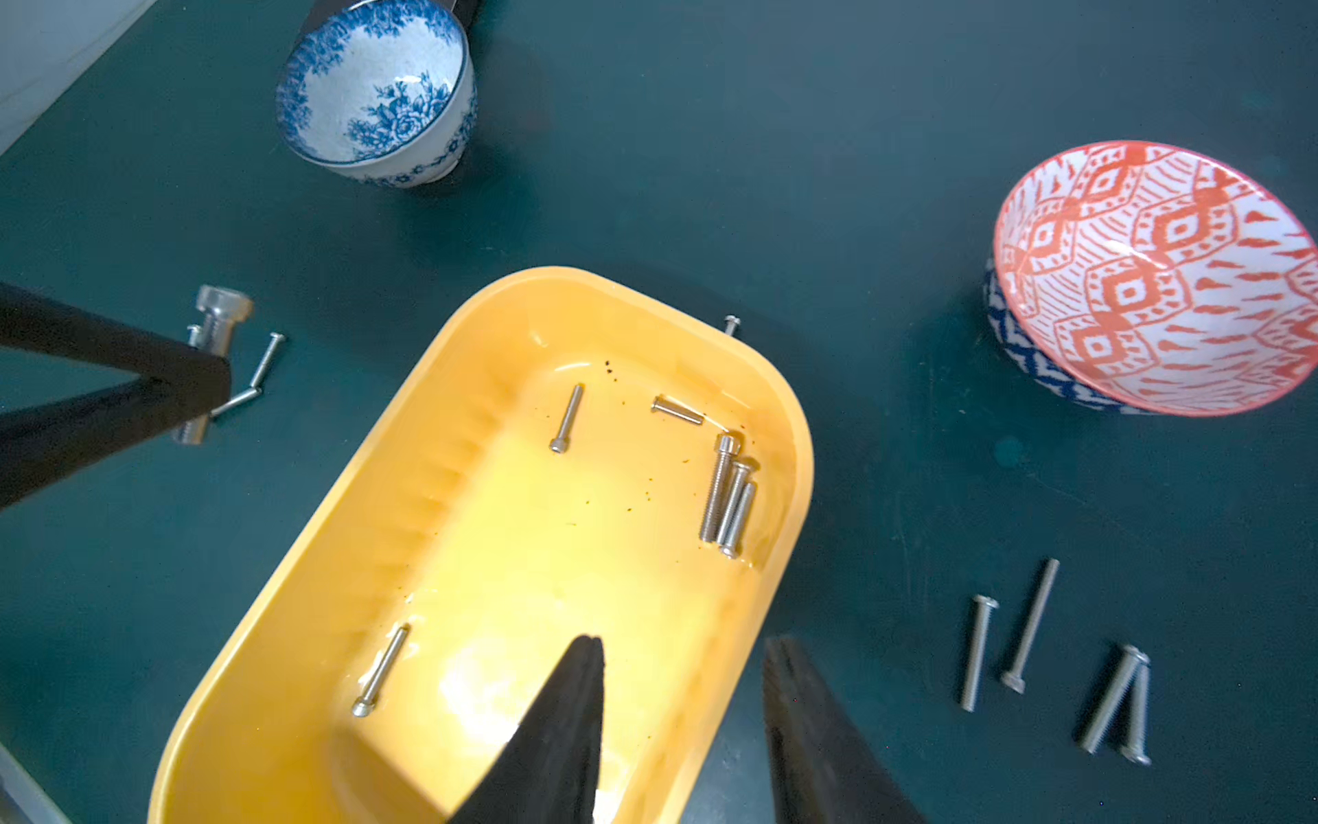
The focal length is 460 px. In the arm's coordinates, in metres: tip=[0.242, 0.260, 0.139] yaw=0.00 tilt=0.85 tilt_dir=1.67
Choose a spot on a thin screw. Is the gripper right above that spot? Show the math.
Thin screw: pixel (986, 605)
Where the gripper would land: (700, 632)
Offset right in the image: about 0.126 m
Offset up in the image: about 0.012 m
Image right, in the arm's axes = (cos(yaw), sin(yaw)) = (cos(0.00), sin(0.00)) = (1.000, 0.000)
Image up, in the arm's axes = (-sin(yaw), cos(yaw)) = (0.000, 1.000)
Move = offset right * image right + offset up * image up = 0.126 * (1.000, 0.000) + 0.012 * (0.000, 1.000) = (0.126, 0.012) m
Target = tip + move = (0.242, 0.260) + (0.126, 0.012) = (0.368, 0.272) m
Length of the move = sqrt(0.126^2 + 0.012^2) = 0.127 m
Lined up (within 0.02 m)? 0.127 >= 0.02, so no
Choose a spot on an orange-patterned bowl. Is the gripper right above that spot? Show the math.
Orange-patterned bowl: pixel (1155, 261)
Where the gripper would land: (700, 632)
Offset right in the image: about 0.222 m
Offset up in the image: about 0.155 m
Image right, in the arm's axes = (cos(yaw), sin(yaw)) = (cos(0.00), sin(0.00)) = (1.000, 0.000)
Image up, in the arm's axes = (-sin(yaw), cos(yaw)) = (0.000, 1.000)
Move = offset right * image right + offset up * image up = 0.222 * (1.000, 0.000) + 0.155 * (0.000, 1.000) = (0.222, 0.155) m
Target = tip + move = (0.242, 0.260) + (0.222, 0.155) = (0.464, 0.415) m
Length of the move = sqrt(0.222^2 + 0.155^2) = 0.271 m
Lined up (within 0.02 m)? 0.271 >= 0.02, so no
